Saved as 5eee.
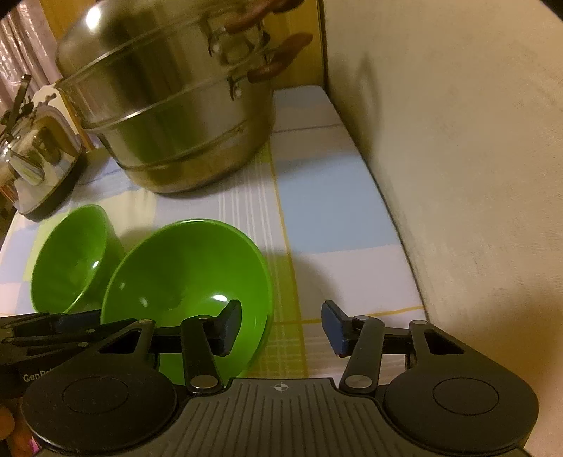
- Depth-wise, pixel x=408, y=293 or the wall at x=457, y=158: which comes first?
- The wall at x=457, y=158.
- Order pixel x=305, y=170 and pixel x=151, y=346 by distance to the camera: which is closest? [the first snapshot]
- Pixel x=151, y=346.
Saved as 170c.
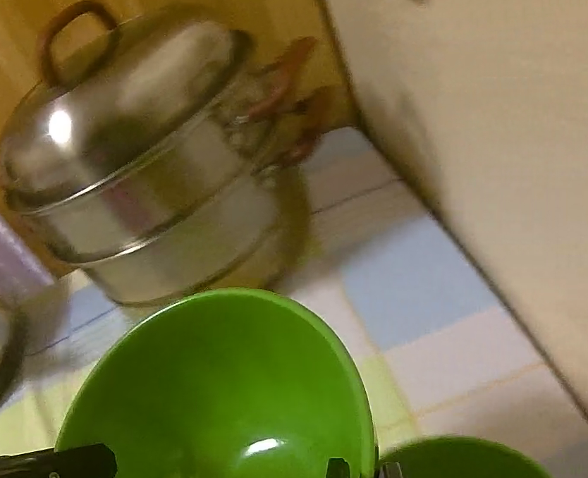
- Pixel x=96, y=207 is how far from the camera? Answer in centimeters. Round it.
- Roughly 42 cm.
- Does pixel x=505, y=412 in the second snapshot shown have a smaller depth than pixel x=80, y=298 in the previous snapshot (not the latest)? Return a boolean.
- False
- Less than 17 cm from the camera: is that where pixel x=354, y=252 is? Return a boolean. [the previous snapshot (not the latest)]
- False
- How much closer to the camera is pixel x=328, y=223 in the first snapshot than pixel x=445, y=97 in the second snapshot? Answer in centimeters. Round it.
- 11 cm.
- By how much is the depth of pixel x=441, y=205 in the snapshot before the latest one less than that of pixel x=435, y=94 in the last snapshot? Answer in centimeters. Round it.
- 24 cm.
